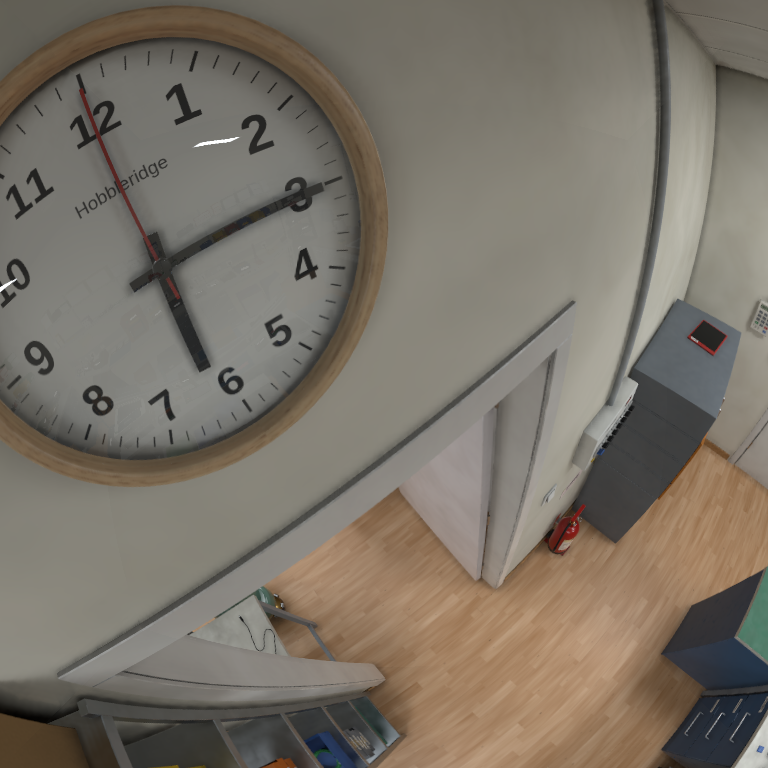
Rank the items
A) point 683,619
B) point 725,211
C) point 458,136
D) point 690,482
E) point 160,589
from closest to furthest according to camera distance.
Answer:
1. point 458,136
2. point 160,589
3. point 725,211
4. point 683,619
5. point 690,482

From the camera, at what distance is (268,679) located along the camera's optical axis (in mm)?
720

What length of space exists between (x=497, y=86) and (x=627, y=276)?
0.703 meters

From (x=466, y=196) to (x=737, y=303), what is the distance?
101.98 inches

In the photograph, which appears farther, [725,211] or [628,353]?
[725,211]

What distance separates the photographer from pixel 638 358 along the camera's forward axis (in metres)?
1.356

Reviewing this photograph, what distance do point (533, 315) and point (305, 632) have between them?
2.509 metres

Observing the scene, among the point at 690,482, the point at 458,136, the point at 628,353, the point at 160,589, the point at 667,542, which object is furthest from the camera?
the point at 690,482

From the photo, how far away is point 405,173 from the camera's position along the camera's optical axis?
266mm

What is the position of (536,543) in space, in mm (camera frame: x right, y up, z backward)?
(1005, -1051, -2071)

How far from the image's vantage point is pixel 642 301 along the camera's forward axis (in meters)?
0.869

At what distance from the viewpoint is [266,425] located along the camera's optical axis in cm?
25.7

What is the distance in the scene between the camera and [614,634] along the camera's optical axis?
1572 mm

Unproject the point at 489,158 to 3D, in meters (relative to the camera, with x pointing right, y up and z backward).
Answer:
(0.108, 0.231, -0.309)

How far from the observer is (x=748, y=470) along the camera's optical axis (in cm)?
187.4

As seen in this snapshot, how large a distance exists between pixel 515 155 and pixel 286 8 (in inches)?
11.14

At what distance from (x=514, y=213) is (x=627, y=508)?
2.119 m

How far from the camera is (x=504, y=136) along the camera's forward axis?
304 millimetres

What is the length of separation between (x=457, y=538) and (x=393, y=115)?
1990mm

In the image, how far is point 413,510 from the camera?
101.86 inches

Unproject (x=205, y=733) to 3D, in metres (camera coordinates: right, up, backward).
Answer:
(-0.441, -0.864, -0.508)

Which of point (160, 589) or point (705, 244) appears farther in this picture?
point (705, 244)

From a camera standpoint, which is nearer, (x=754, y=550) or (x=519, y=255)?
(x=519, y=255)
